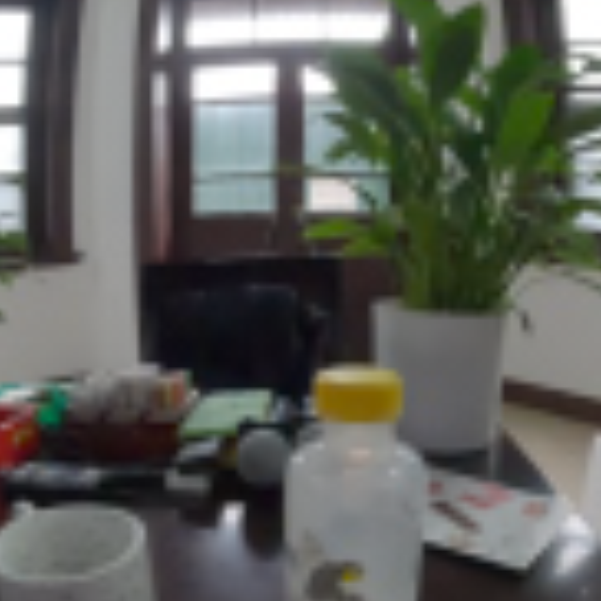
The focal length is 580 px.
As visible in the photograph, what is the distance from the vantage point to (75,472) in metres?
0.498

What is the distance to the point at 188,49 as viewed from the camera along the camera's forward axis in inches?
142.32

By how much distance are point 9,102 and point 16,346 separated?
1604 millimetres

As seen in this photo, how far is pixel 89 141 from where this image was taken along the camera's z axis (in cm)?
339.6

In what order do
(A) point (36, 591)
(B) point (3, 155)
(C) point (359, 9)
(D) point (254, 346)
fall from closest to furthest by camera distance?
(A) point (36, 591)
(D) point (254, 346)
(B) point (3, 155)
(C) point (359, 9)

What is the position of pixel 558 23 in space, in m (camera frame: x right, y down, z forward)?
(1.543, -1.795, 2.991)

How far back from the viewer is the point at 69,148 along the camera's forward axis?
10.994 ft

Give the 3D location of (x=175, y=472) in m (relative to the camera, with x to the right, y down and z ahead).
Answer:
(-0.119, 0.158, 0.518)

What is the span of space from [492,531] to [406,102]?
0.485 meters

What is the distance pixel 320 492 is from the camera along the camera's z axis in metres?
0.239

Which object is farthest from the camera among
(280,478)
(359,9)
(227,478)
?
(359,9)

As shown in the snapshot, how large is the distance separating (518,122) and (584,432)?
279.9cm

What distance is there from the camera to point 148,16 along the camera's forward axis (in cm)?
327.4

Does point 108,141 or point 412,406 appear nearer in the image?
point 412,406

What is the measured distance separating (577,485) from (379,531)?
2339 mm

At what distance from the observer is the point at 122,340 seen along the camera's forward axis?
3520mm

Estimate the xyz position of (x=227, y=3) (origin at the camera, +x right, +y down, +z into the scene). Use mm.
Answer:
(-481, -2110, 3622)

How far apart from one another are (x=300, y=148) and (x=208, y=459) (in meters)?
3.381

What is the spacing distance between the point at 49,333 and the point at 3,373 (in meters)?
0.384

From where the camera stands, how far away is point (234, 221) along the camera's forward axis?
3790 millimetres

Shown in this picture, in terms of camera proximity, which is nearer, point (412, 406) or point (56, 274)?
point (412, 406)

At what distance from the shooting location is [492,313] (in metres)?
0.610
